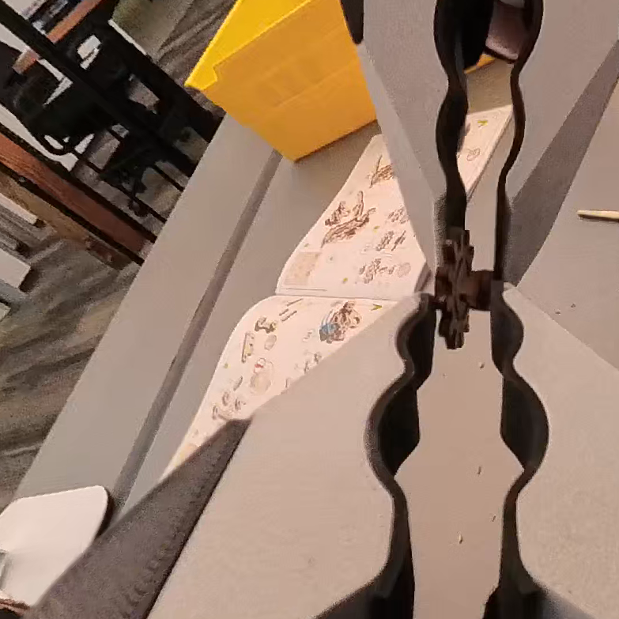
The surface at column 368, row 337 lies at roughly 12 centimeters from the camera.
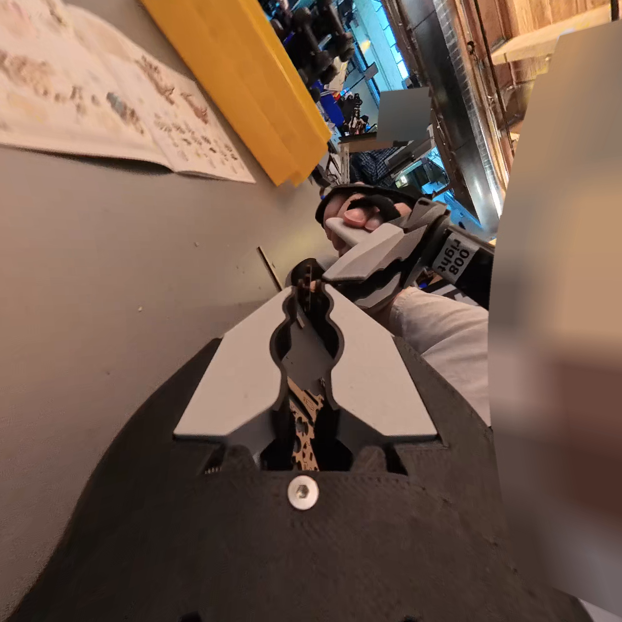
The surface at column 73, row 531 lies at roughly 5 centimeters from the camera.
